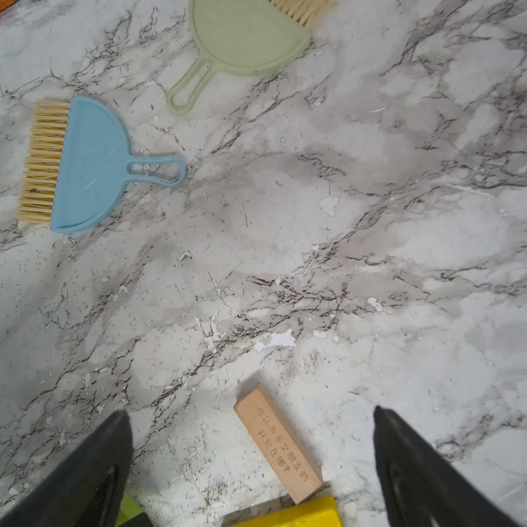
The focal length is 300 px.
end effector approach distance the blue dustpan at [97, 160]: 0.217 m
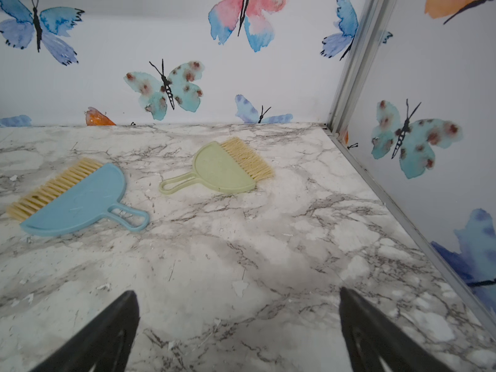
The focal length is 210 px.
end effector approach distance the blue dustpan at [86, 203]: 0.158 m
